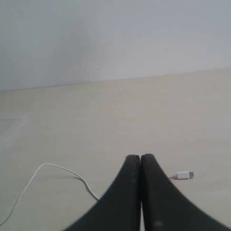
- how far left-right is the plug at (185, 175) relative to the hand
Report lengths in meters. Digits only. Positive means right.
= +0.074
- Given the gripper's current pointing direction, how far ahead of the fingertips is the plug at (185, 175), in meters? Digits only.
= 0.201
